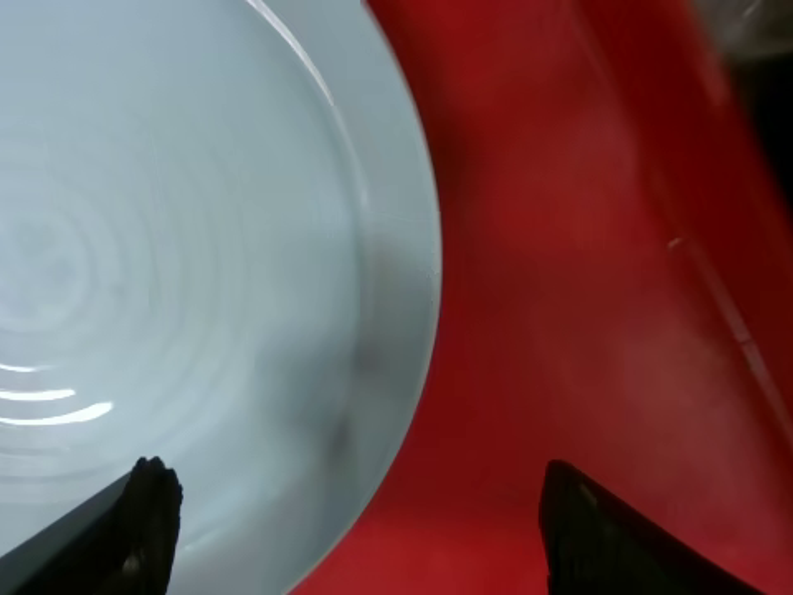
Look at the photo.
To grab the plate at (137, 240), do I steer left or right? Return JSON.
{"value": "left"}
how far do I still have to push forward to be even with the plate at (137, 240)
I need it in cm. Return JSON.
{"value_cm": 4.7}
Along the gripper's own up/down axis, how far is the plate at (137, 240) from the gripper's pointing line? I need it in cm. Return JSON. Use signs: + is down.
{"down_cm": -3.0}
